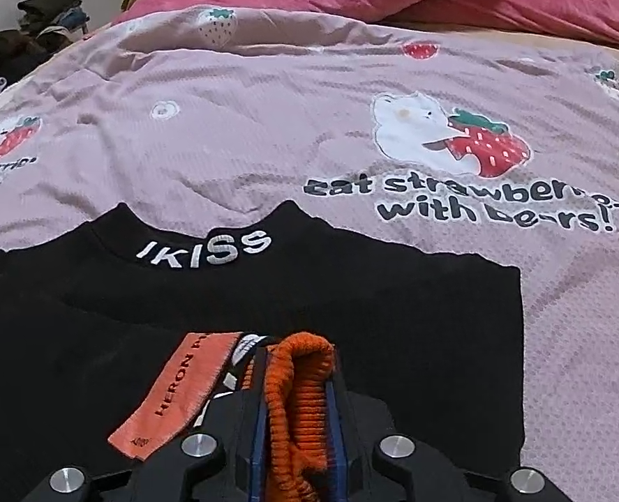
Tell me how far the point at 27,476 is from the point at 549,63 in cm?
69.1

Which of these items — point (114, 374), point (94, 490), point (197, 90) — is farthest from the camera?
point (197, 90)

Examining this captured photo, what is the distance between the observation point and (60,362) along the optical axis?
20.7 cm

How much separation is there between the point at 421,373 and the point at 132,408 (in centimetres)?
13.9

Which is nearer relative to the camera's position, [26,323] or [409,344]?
[409,344]

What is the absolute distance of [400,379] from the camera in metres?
0.187

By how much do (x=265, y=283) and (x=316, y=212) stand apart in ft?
0.257

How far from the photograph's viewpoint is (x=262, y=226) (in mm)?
285

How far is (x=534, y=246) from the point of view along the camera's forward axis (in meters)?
0.254

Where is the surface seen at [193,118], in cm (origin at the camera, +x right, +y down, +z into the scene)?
(-12.2, -14.1, 42.6)

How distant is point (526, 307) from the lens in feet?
0.737

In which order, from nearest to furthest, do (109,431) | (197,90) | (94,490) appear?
(94,490) → (109,431) → (197,90)

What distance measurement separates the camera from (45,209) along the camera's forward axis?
336mm

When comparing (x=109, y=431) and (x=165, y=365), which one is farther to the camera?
(x=165, y=365)

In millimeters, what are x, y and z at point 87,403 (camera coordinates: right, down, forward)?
(-113, 78, 189)

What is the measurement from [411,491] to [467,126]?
375mm

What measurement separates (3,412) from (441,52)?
0.620m

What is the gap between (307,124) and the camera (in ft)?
1.314

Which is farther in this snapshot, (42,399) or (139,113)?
(139,113)

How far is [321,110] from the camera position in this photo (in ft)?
1.370

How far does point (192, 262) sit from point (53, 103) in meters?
0.472

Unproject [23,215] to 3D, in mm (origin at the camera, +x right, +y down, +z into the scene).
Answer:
(-267, -35, 335)

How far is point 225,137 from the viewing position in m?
0.393
